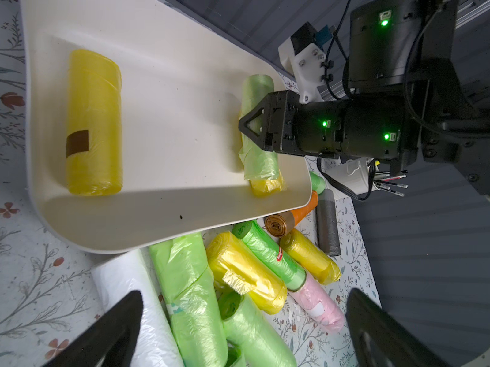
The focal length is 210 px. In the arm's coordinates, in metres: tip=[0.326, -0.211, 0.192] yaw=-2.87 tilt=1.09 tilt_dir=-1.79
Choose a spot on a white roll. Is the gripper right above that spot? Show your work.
White roll: at (121, 276)
Spot straight below the gripper: (131, 291)
Error right in the picture ≈ -0.022 m
Error up in the picture ≈ 0.012 m
Picture right, in the arm's axes = (cos(yaw), sin(yaw)) = (cos(-2.87), sin(-2.87)) = (-0.963, -0.268)
Picture up, in the arm's axes = (-sin(yaw), cos(yaw)) = (0.268, -0.963)
Move = error right · picture right + error up · picture up = -0.022 · (-0.963, -0.268) + 0.012 · (0.268, -0.963) = (0.024, -0.006) m
Target = tip + move = (0.326, -0.211) + (0.024, -0.006) = (0.350, -0.217) m
Length of the move = √(0.024² + (-0.006)²) = 0.025 m
Lined up (within 0.02 m)? 0.025 ≥ 0.02, so no
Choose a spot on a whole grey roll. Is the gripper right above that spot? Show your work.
Whole grey roll: at (327, 232)
Spot straight below the gripper: (131, 291)
Error right in the picture ≈ 0.382 m
Error up in the picture ≈ 0.103 m
Picture right, in the arm's axes = (cos(yaw), sin(yaw)) = (cos(-2.87), sin(-2.87)) = (-0.963, -0.268)
Picture up, in the arm's axes = (-sin(yaw), cos(yaw)) = (0.268, -0.963)
Move = error right · picture right + error up · picture up = 0.382 · (-0.963, -0.268) + 0.103 · (0.268, -0.963) = (-0.340, -0.202) m
Target = tip + move = (0.326, -0.211) + (-0.340, -0.202) = (-0.014, -0.413) m
Length of the move = √((-0.340)² + (-0.202)²) = 0.395 m
Lined up (within 0.02 m)? 0.395 ≥ 0.02, so no
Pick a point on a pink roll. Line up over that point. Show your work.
Pink roll: at (311, 297)
Spot straight below the gripper: (131, 291)
Error right in the picture ≈ 0.267 m
Error up in the picture ≈ -0.014 m
Picture right, in the arm's axes = (cos(yaw), sin(yaw)) = (cos(-2.87), sin(-2.87)) = (-0.963, -0.268)
Picture up, in the arm's axes = (-sin(yaw), cos(yaw)) = (0.268, -0.963)
Move = error right · picture right + error up · picture up = 0.267 · (-0.963, -0.268) + (-0.014) · (0.268, -0.963) = (-0.261, -0.058) m
Target = tip + move = (0.326, -0.211) + (-0.261, -0.058) = (0.065, -0.269) m
Length of the move = √((-0.261)² + (-0.058)²) = 0.267 m
Lined up to begin with (within 0.02 m)? 0.267 ≥ 0.02, so no
